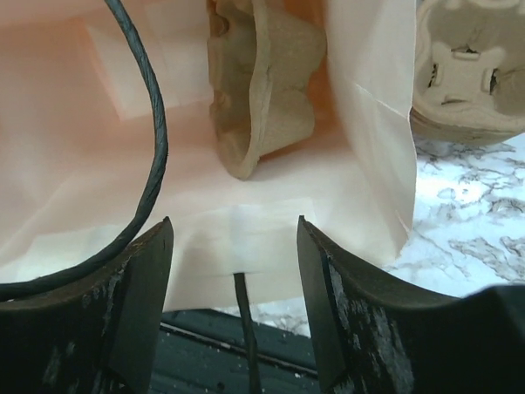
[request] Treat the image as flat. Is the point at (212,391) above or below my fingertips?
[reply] In the image, the point at (212,391) is below the fingertips.
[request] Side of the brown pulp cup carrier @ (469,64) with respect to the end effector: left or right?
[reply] From what I can see, right.
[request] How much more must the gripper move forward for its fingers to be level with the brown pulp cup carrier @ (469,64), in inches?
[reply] 6.7 in along the approach axis.
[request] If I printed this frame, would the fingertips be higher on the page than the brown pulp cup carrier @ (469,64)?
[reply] No.
